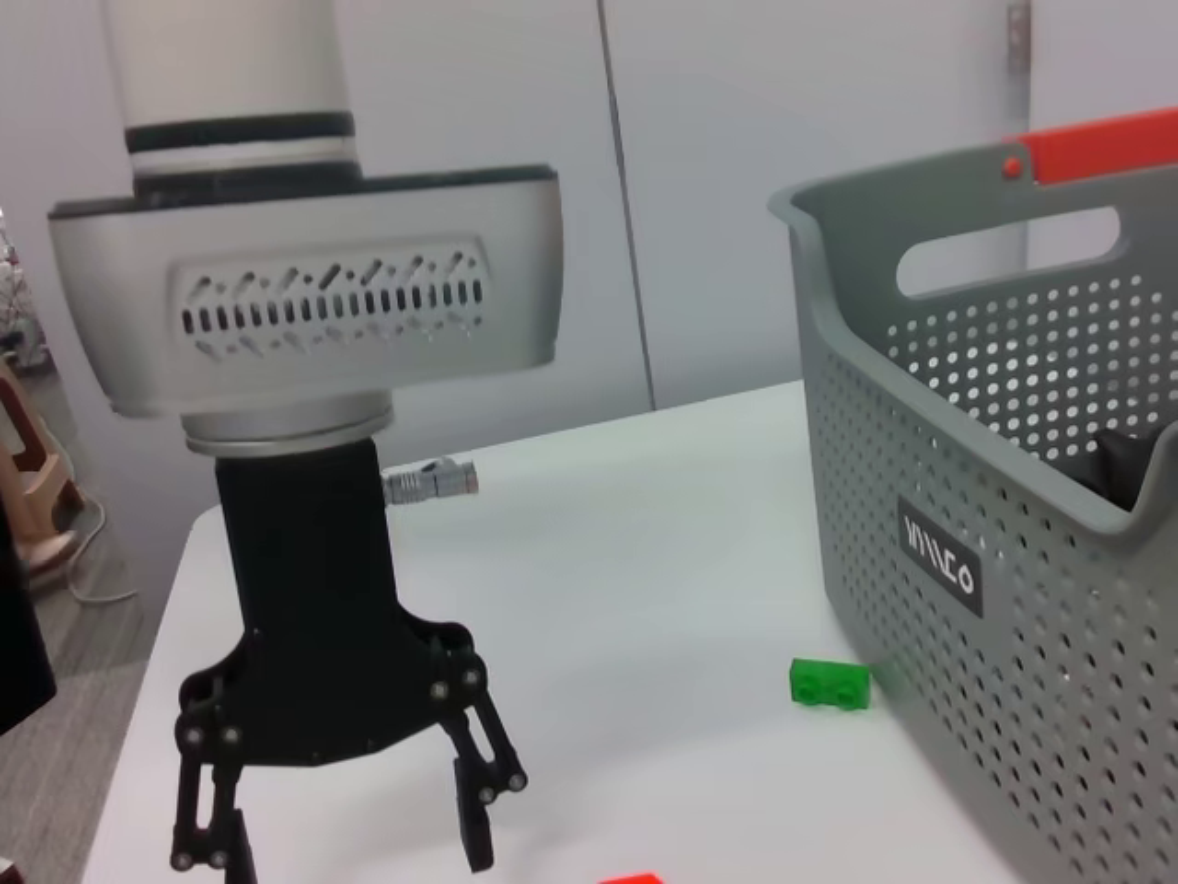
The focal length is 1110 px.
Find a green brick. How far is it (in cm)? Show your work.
Location: (829, 684)
Edges: (790, 680), (869, 688)
Span in the image = √((869 − 790)² + (688 − 680)²) = 79 px
True span ≈ 3.1 cm
Depth = focal length × true span / span in the image = 1110 × 3.1 / 79 = 43.6 cm
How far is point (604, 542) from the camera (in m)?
0.61
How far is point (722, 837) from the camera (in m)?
0.40
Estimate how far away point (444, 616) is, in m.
0.57
